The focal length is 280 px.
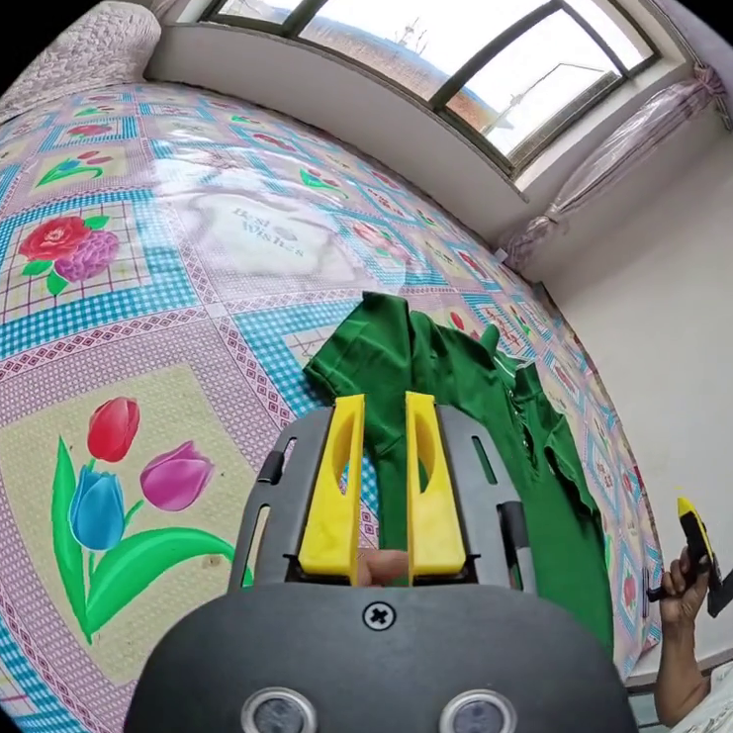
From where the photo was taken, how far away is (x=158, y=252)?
24.6 centimetres

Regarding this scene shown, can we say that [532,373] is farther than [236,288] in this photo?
Yes

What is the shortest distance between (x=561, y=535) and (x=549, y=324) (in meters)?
1.271

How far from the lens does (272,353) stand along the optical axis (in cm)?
25.4

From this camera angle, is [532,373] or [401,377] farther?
[532,373]

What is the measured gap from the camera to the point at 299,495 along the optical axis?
75mm

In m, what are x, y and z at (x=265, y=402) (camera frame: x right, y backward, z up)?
(-0.083, -0.220, -0.027)

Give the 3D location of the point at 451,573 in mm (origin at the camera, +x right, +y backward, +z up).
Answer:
(20, -54, -50)

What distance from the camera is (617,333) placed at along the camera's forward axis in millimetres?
1168

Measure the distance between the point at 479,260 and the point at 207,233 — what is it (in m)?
1.068

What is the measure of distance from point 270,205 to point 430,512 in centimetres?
50.7

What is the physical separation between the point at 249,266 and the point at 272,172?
0.372 meters

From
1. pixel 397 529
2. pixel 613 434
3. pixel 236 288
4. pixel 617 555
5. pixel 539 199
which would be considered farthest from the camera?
pixel 539 199

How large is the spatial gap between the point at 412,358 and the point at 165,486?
264mm

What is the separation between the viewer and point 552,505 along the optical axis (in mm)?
356

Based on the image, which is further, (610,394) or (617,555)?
(610,394)

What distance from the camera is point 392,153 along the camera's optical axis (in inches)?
50.16

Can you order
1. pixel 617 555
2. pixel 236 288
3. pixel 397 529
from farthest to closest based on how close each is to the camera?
1. pixel 617 555
2. pixel 236 288
3. pixel 397 529

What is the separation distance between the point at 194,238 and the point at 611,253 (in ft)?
6.827

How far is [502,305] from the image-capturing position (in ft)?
2.814

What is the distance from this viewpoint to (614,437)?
3.185 ft

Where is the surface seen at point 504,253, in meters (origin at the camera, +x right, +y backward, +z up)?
(0.817, -1.503, 0.704)

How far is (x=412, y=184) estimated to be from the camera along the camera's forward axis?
4.540ft
